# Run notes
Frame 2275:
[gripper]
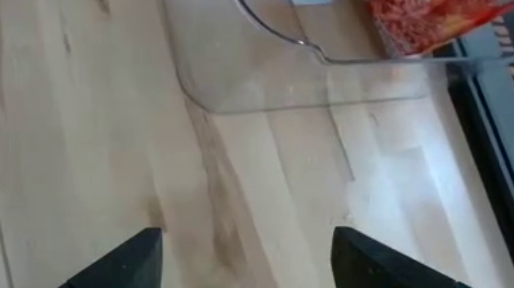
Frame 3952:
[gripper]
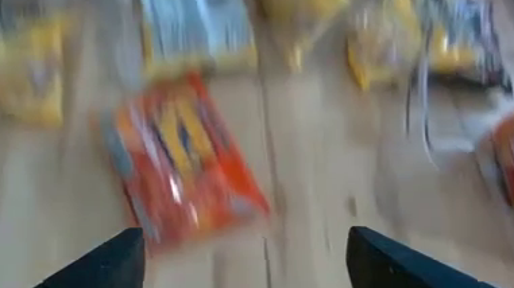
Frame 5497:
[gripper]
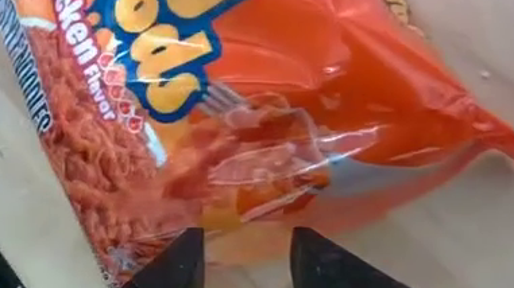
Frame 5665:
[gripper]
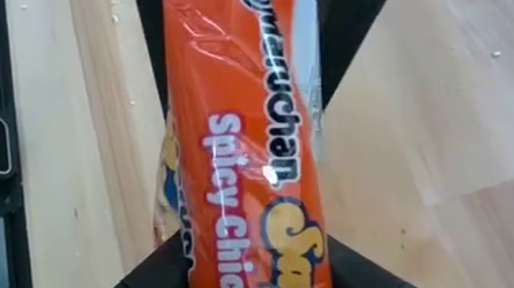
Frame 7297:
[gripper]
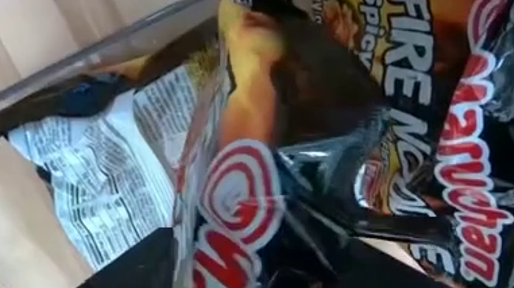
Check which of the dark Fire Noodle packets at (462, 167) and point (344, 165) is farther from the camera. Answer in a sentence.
It's the dark Fire Noodle packets at (462, 167).
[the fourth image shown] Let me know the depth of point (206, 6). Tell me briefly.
Roughly 3.2 inches.
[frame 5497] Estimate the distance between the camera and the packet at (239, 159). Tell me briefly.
Roughly 4.2 inches from the viewpoint.
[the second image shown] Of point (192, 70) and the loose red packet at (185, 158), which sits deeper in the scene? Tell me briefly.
Point (192, 70), by depth.
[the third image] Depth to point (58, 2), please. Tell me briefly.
4.9 inches, roughly.
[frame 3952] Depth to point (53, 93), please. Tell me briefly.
Estimated at 15.8 inches.
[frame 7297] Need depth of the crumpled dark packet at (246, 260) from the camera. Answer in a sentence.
That's 3.5 inches.
